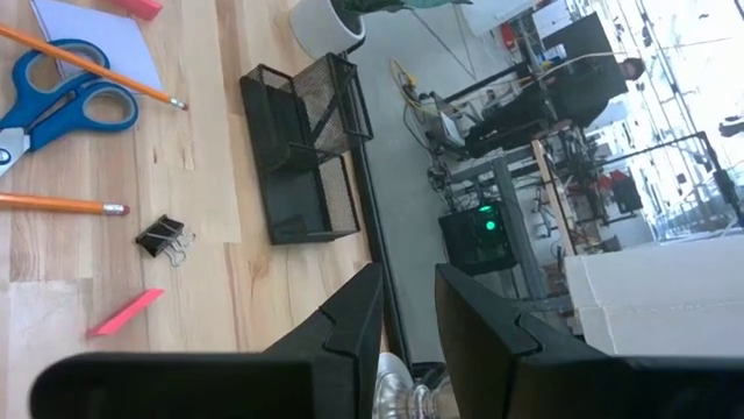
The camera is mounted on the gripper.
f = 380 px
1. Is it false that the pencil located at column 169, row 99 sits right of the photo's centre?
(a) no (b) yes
b
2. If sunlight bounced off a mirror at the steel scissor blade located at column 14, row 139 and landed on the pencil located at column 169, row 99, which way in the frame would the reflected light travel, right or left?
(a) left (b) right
b
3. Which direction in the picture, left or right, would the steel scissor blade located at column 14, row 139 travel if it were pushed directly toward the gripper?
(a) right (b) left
a
